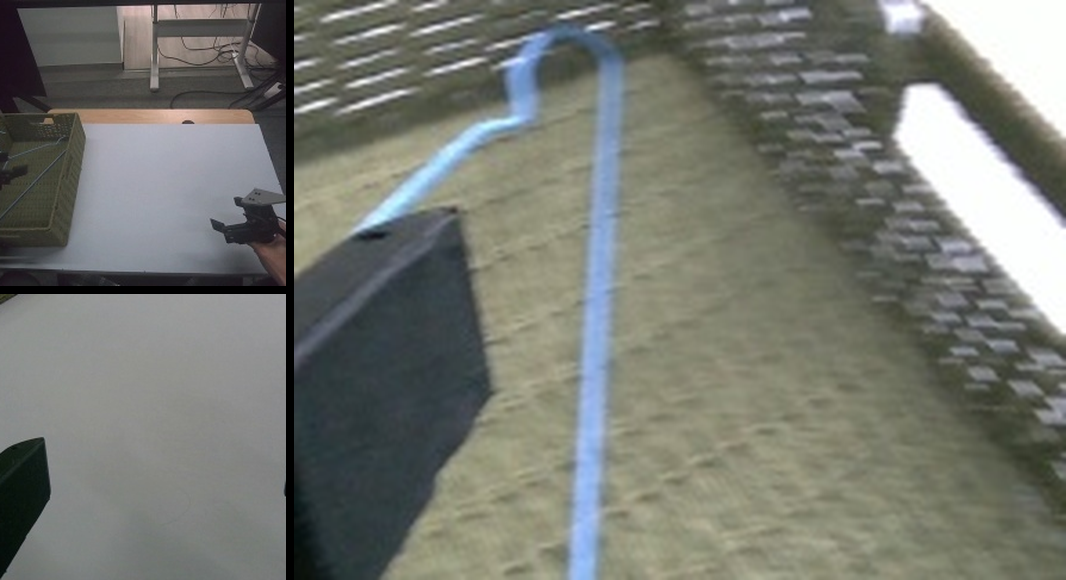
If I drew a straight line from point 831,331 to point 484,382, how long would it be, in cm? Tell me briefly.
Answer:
The distance separating point 831,331 and point 484,382 is roughly 19.1 centimetres.
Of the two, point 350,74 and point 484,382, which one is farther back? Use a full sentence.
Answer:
In terms of distance to the camera, between point 350,74 and point 484,382 the larger belongs to point 350,74.
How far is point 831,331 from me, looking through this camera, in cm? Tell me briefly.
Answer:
The z-distance from the camera to point 831,331 is 27.4 centimetres.
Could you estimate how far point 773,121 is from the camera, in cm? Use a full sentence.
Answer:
The estimated depth of point 773,121 from the camera is 29.5 centimetres.
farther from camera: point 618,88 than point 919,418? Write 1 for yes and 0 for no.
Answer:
1
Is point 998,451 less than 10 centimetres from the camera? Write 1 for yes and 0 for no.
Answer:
0
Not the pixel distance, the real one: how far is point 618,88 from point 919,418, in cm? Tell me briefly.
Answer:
Point 618,88 and point 919,418 are 18.2 centimetres apart.
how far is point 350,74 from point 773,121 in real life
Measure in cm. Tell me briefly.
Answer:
distance from point 773,121 to point 350,74 is roughly 15.5 centimetres
